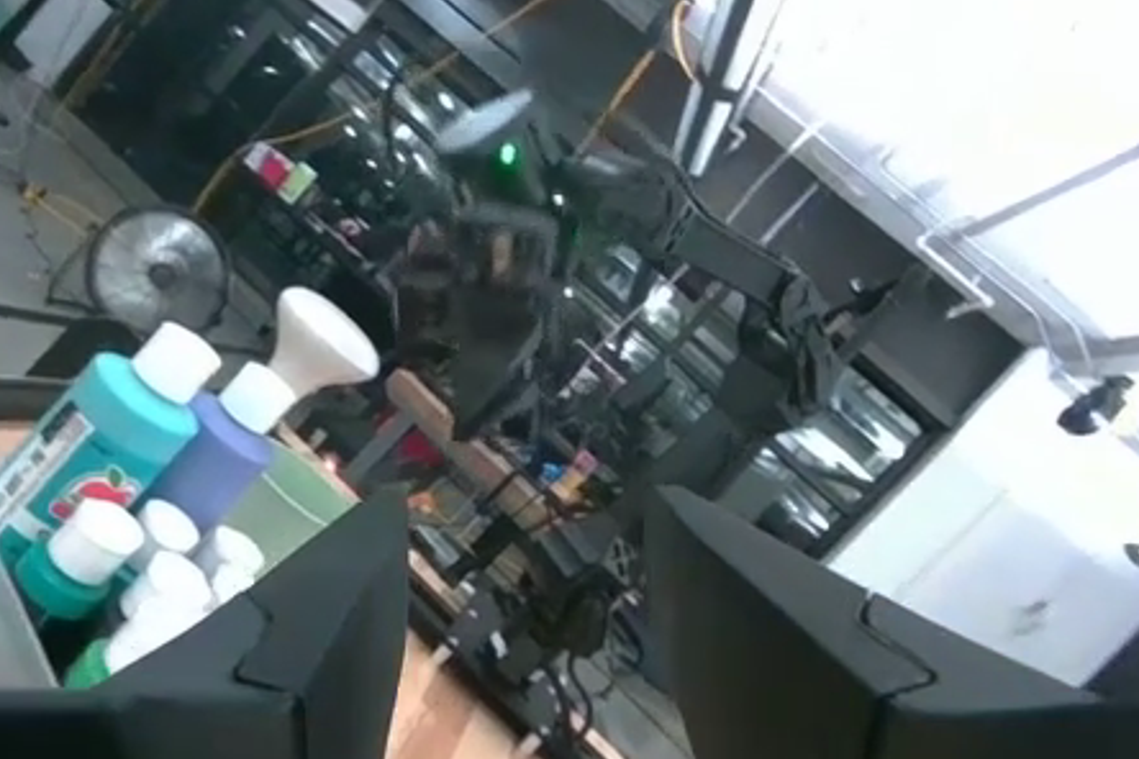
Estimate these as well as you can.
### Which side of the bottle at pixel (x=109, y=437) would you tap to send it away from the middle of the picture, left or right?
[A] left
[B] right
B

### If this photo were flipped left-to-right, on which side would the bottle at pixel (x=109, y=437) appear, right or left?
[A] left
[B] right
B

